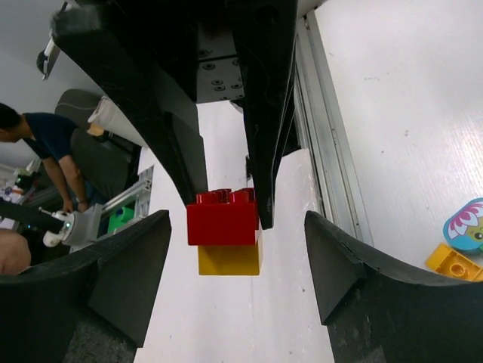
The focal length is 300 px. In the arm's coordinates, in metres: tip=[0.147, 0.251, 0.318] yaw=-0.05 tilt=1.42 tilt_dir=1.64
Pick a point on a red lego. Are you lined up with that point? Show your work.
Red lego: pixel (223, 218)
Going straight down, the gripper lands at: (236, 217)
Offset right in the picture: about 0.003 m
Offset up in the picture: about -0.006 m
Picture right, in the arm's axes = (cos(yaw), sin(yaw)) = (cos(-0.05), sin(-0.05)) = (0.999, -0.050)
Picture up, in the arm's axes = (-sin(yaw), cos(yaw)) = (0.050, 0.999)
Move = offset right * picture right + offset up * picture up = 0.003 * (0.999, -0.050) + (-0.006) * (0.050, 0.999) = (0.003, -0.006) m
Target = tip + move = (0.147, 0.251) + (0.003, -0.006) = (0.150, 0.245) m
Distance to move = sqrt(0.003^2 + (-0.006)^2) = 0.007 m
Lined up (within 0.02 m)? 0.007 < 0.02, so yes
